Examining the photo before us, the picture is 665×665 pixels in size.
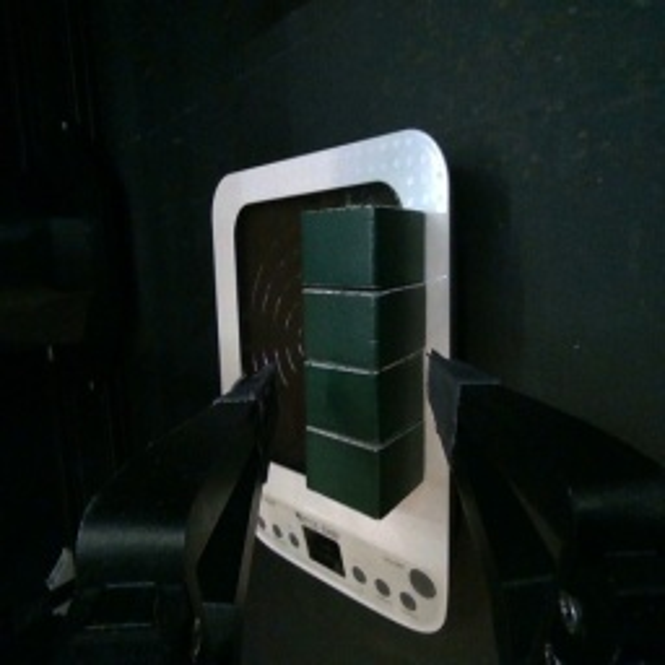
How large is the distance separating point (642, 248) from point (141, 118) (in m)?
0.34

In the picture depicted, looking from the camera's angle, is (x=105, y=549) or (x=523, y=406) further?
(x=523, y=406)

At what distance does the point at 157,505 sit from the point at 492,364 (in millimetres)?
136

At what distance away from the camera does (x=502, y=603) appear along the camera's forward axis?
0.10 metres

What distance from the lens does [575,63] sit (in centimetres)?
14.2

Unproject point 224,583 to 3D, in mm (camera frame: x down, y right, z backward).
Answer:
(48, -28, -103)

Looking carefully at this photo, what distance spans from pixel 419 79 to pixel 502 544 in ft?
0.47

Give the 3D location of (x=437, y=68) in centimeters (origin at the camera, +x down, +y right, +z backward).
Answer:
(-8.4, 4.4, -17.3)

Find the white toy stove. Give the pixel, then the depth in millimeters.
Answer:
[411, 177], 155 millimeters

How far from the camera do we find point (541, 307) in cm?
15.5

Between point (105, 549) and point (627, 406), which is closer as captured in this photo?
point (105, 549)

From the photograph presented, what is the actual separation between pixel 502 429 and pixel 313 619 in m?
0.19

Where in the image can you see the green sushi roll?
[359,359]

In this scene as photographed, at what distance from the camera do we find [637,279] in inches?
5.35

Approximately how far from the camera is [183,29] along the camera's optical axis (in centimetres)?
28.5

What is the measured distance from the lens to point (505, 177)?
0.16 m

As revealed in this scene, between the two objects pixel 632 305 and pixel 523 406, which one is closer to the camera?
pixel 523 406

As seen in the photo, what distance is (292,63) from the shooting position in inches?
8.77

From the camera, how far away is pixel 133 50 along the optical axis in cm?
33.1
